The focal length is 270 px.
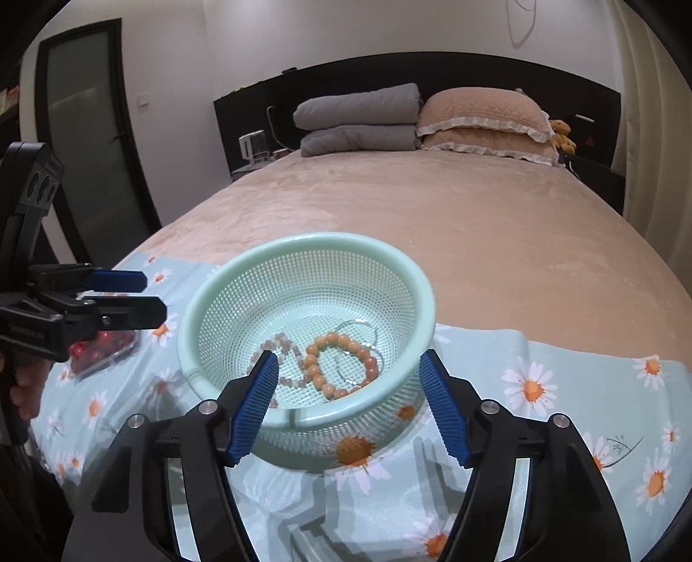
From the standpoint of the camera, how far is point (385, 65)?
3.793 feet

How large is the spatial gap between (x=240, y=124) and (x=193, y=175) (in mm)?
557

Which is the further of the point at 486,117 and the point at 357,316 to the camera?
the point at 486,117

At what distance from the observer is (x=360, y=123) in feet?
3.596

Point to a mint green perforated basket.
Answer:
(303, 247)

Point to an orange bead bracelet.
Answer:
(342, 342)

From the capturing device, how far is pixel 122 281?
16.5 centimetres

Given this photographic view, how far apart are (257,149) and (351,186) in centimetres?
126.7

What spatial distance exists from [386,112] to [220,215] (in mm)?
880

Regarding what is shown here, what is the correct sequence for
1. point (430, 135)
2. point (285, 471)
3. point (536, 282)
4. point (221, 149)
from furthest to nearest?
point (221, 149) → point (430, 135) → point (536, 282) → point (285, 471)

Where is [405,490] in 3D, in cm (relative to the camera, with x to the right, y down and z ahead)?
(4.2, 14.2, 14.3)

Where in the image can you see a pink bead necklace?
[270,346]

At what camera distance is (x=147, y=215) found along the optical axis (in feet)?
4.668

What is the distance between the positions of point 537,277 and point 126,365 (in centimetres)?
55.8

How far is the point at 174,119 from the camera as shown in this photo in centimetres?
138.1

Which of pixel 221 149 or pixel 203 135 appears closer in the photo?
pixel 203 135

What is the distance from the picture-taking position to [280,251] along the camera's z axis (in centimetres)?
27.8

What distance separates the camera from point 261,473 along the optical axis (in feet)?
0.532

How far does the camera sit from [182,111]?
1421 millimetres

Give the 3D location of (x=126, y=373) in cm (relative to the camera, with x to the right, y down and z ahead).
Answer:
(-27.7, 11.0, 24.0)
